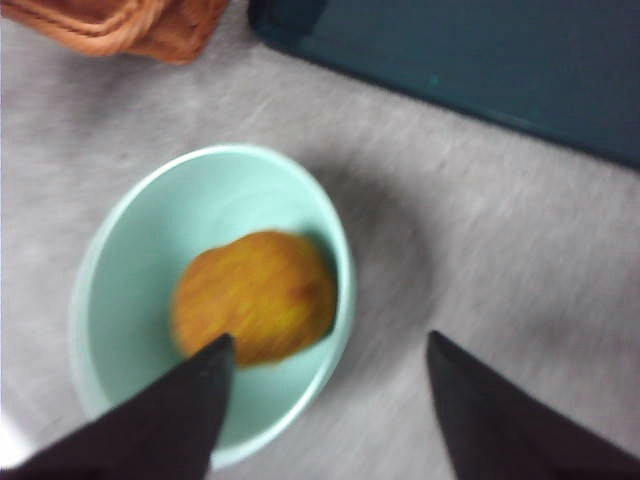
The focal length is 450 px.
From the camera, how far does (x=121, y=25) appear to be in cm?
21.9

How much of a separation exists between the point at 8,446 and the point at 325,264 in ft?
0.713

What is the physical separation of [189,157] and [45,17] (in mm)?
134

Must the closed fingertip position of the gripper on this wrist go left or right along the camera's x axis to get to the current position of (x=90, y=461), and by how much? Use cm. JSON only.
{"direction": "left", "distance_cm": 3.7}

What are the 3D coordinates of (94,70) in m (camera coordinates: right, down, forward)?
(-0.162, -0.117, 0.314)

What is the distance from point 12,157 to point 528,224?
340 mm

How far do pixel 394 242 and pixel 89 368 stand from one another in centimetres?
14.1

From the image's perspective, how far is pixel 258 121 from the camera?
0.254m

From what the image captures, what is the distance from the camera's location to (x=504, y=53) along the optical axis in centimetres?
20.9

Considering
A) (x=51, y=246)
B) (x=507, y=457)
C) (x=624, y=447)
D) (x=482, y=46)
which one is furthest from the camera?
(x=51, y=246)

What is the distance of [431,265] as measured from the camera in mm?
201

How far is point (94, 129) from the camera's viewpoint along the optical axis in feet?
0.981

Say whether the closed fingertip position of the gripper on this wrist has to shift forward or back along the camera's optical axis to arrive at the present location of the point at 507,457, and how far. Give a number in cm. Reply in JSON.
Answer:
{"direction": "back", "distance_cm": 4.6}

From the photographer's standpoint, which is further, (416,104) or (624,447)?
(416,104)

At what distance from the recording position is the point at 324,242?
0.660 ft

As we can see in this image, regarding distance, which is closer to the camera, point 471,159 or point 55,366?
point 471,159

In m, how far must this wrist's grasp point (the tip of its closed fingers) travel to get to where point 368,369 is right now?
0.083

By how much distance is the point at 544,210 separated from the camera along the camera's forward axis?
0.623 ft

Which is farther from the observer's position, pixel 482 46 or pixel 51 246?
pixel 51 246

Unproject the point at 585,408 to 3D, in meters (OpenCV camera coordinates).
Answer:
(0.096, 0.063, 0.168)

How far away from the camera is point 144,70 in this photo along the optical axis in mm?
297

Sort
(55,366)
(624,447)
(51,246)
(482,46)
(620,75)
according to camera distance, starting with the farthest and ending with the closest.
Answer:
(51,246), (55,366), (482,46), (620,75), (624,447)

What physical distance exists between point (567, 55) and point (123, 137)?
25.2 cm

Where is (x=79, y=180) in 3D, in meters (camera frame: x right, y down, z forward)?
(-0.160, -0.037, 0.292)

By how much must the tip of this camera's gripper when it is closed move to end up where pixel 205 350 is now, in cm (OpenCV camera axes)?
(-3.1, -0.2, -1.3)

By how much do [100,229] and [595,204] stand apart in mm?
263

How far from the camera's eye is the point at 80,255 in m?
0.275
